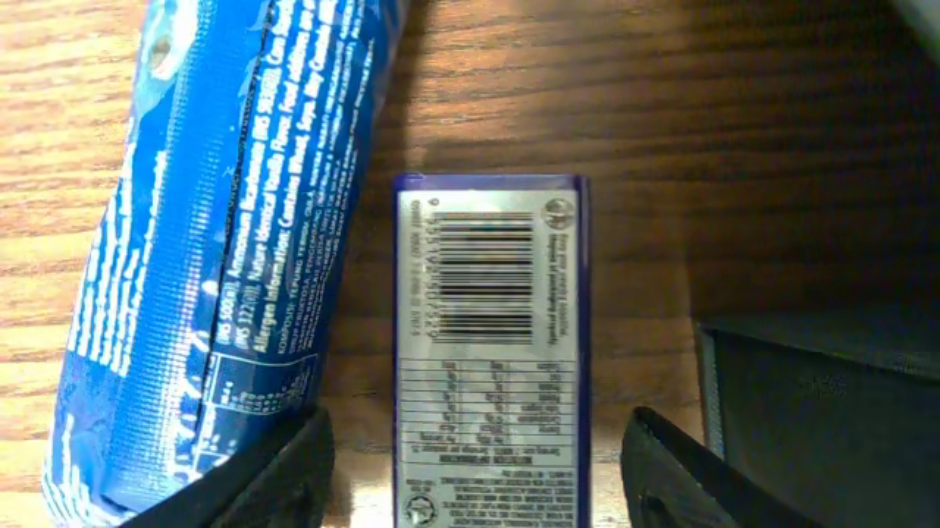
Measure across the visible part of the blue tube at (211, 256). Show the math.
Actual size ≈ 4.2 cm
Edges: (97, 230), (337, 286)
Apparent size = sqrt((337 - 97)^2 + (286 - 230)^2) = 246 px
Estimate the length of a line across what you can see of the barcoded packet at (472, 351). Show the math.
Actual size ≈ 3.7 cm
Edges: (394, 351), (588, 351)
Apparent size = 588 - 394 = 194 px
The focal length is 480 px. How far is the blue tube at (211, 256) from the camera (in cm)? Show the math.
Distance from the camera = focal length * actual size / apparent size = 480 * 4.2 / 246 = 8.2 cm
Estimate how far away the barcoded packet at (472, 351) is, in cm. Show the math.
Distance from the camera = focal length * actual size / apparent size = 480 * 3.7 / 194 = 9.2 cm
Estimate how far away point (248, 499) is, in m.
0.064
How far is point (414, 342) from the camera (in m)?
0.091
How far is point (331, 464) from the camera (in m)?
0.101
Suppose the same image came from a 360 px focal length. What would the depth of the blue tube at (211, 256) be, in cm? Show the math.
Distance from the camera = focal length * actual size / apparent size = 360 * 4.2 / 246 = 6.1 cm
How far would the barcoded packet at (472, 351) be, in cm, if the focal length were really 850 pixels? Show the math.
Distance from the camera = focal length * actual size / apparent size = 850 * 3.7 / 194 = 16.2 cm
